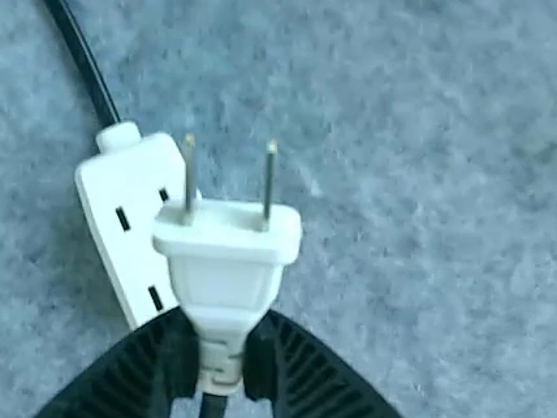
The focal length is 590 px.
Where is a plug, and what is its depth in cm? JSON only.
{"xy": [227, 249], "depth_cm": 8.7}
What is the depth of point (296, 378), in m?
0.105
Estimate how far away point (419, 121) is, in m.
0.171
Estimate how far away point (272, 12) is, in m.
0.167
